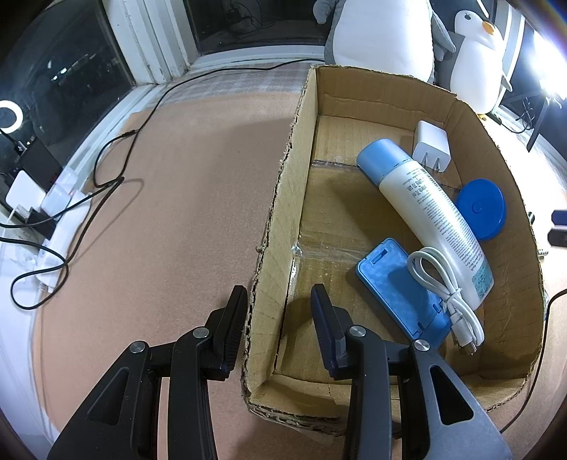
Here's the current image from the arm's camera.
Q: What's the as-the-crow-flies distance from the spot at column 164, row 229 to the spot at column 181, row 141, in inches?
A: The distance is about 4.6 in.
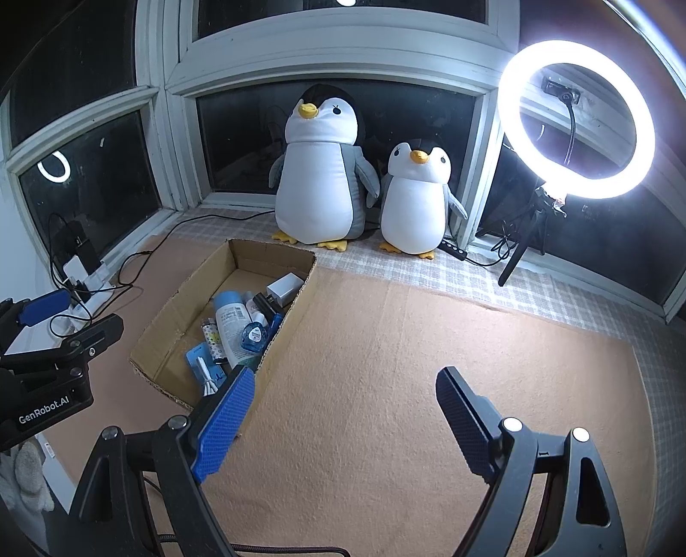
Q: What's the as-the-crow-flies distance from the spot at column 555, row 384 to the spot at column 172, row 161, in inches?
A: The distance is about 36.8 in.
